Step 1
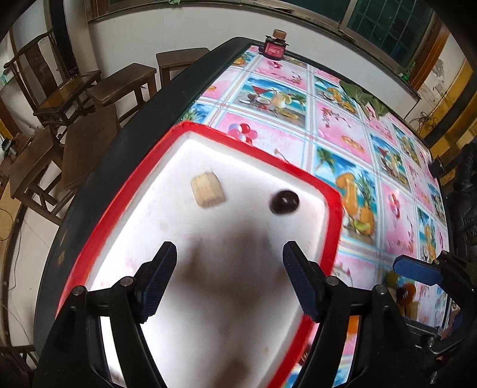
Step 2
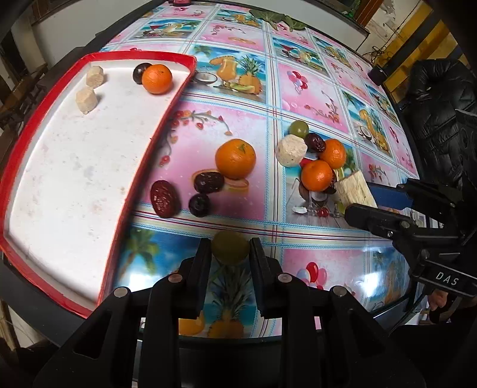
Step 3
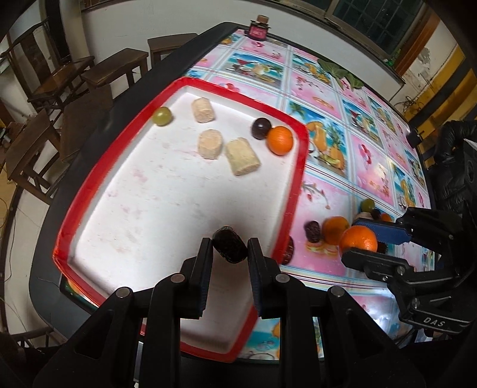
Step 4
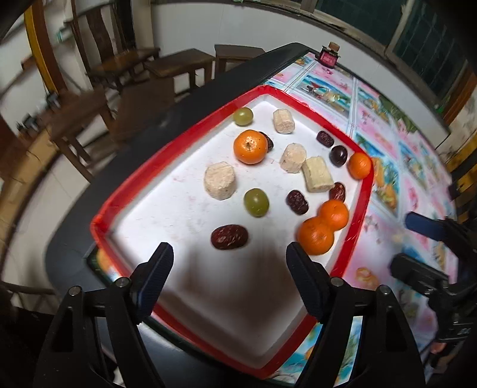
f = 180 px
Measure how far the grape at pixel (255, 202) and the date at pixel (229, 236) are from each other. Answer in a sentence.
That's roughly 0.038 m.
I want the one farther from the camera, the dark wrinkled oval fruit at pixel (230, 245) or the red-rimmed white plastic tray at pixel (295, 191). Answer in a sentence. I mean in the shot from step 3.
The red-rimmed white plastic tray sits farther back.
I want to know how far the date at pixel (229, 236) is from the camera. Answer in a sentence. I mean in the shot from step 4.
It's about 0.153 m away.
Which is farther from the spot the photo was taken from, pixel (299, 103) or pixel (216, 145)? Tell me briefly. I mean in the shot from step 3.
Pixel (299, 103), by depth.
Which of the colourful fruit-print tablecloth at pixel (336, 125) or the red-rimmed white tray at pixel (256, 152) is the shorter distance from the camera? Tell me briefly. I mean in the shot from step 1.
the red-rimmed white tray
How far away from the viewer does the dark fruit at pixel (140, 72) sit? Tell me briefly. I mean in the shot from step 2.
0.167 m.
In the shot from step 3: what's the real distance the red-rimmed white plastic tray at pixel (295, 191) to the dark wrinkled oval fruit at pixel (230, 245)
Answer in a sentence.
It's about 0.113 m.
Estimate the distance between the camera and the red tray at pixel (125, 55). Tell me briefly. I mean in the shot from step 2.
0.174 m.
